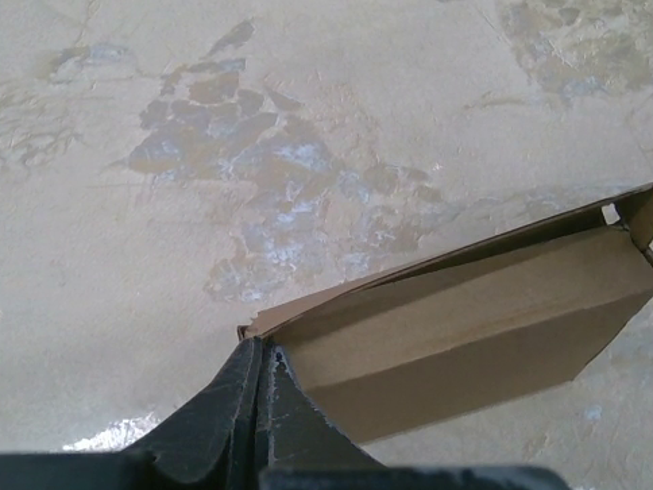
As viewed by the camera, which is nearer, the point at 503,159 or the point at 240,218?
the point at 240,218

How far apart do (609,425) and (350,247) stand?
0.453ft

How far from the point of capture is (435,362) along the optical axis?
16.0cm

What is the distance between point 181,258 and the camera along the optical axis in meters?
0.251

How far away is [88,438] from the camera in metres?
0.214

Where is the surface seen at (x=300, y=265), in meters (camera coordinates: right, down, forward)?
(-0.013, 0.010, 0.253)

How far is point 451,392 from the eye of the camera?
0.190 meters

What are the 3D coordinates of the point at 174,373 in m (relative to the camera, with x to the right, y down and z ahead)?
(-0.068, 0.057, 0.228)

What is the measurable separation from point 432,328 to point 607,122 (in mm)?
208

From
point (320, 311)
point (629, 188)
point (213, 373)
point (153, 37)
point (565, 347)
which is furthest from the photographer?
point (153, 37)

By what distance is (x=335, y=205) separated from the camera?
267 millimetres

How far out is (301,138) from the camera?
11.12 inches

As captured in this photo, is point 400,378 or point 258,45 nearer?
point 400,378

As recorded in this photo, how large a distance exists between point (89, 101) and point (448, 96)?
0.198 metres

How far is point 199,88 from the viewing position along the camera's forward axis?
29.3cm

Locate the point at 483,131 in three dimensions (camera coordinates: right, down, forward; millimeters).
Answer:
(84, -60, 291)

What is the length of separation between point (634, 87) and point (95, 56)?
30.7cm

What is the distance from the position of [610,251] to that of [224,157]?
0.183 meters

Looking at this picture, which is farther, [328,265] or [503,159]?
[503,159]

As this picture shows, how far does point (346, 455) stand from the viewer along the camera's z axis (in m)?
0.076

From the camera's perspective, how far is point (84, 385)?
22.3 centimetres

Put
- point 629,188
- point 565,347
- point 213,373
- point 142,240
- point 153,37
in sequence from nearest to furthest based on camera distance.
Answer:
point 565,347
point 213,373
point 142,240
point 629,188
point 153,37

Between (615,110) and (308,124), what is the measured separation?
0.170 meters
